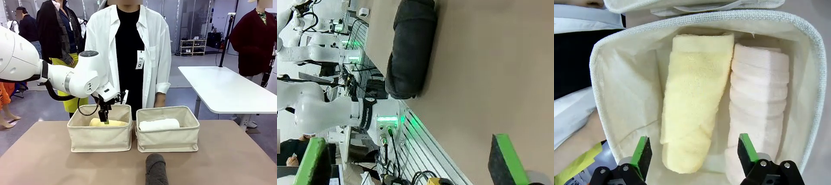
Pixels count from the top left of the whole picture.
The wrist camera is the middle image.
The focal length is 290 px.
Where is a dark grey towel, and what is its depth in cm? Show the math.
Pixel: (412, 46)
Edge pixels: (393, 43), (431, 48)
Size in the image = √((431 − 393)² + (48 − 43)²) = 38 px
True size ≈ 7.5 cm
Depth = focal length × true size ÷ size in the image = 290 × 7.5 ÷ 38 = 57.2 cm
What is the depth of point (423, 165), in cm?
86.9
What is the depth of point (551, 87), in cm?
27.6
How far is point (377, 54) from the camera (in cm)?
101.9
